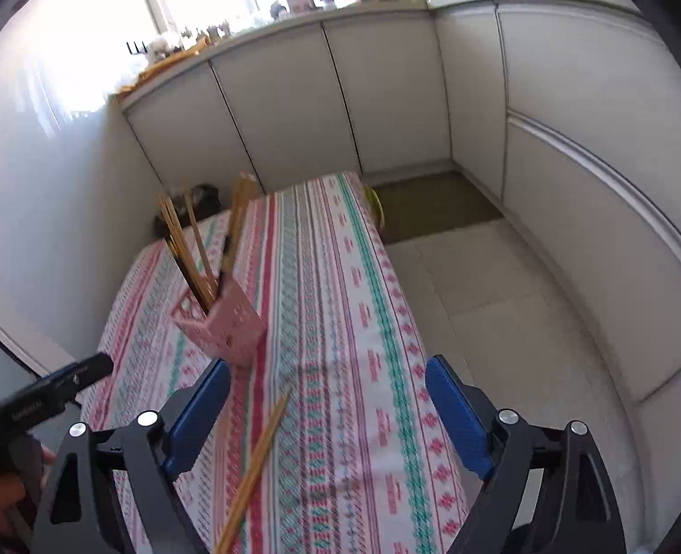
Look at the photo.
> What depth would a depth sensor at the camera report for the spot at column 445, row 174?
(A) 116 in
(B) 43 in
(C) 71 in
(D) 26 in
B
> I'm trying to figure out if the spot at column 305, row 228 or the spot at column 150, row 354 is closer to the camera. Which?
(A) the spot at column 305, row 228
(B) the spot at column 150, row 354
B
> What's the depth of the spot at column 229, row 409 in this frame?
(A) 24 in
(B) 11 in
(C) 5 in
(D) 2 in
B
